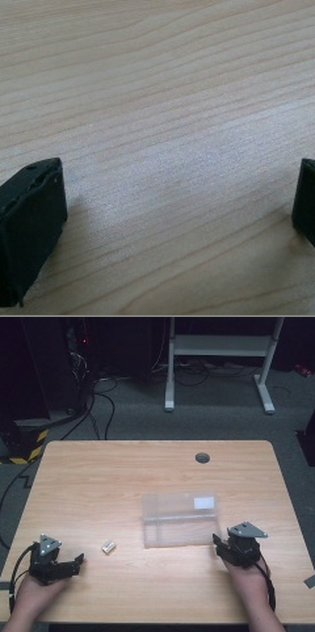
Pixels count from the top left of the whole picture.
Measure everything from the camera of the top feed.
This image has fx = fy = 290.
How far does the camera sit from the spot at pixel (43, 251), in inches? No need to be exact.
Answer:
Approx. 3 inches.
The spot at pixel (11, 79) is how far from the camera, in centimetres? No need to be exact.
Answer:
Approx. 13 centimetres.
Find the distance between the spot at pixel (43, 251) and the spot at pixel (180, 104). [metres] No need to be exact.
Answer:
Approx. 0.08 metres.
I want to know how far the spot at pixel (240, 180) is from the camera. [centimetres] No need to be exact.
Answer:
Approx. 11 centimetres.
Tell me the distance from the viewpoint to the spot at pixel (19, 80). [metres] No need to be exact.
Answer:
Approx. 0.13 metres.
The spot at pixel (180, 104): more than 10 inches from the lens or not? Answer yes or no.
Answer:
No.
